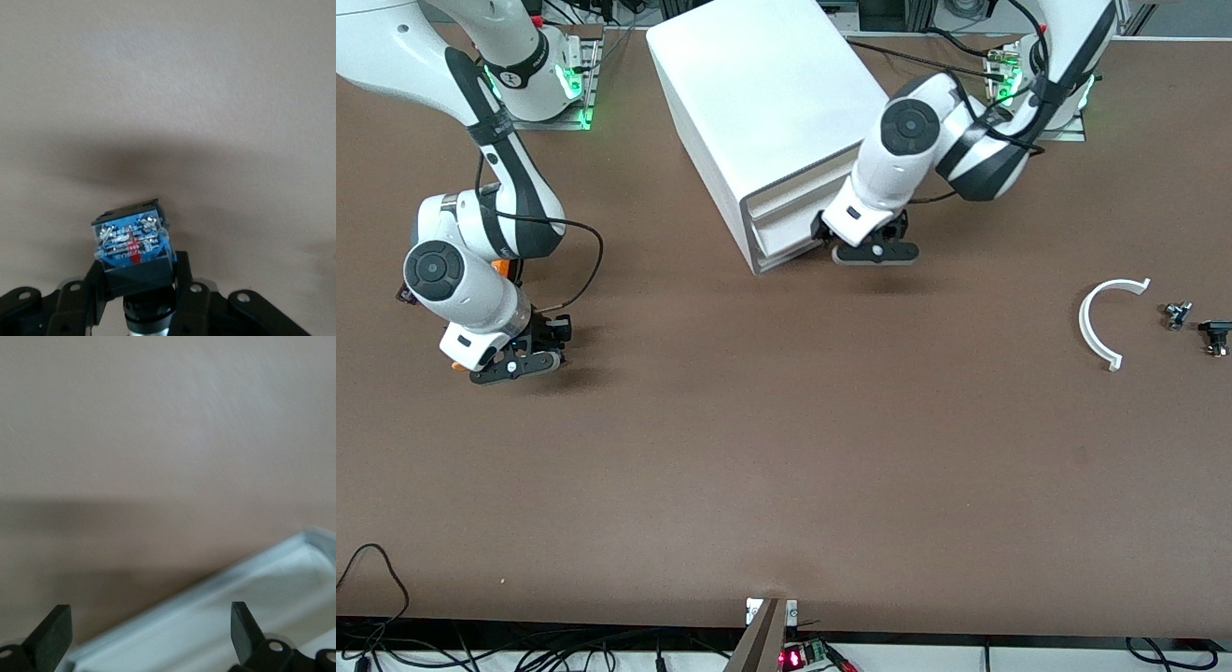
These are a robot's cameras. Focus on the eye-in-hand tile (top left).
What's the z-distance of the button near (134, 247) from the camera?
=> Estimated at 13.6 cm.
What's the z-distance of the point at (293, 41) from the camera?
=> Estimated at 16.9 cm.
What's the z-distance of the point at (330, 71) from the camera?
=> Estimated at 17.3 cm.
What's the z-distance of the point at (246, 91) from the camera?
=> Estimated at 17.4 cm.
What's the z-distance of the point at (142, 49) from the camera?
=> Estimated at 16.8 cm.
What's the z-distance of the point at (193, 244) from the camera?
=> Estimated at 19.1 cm.
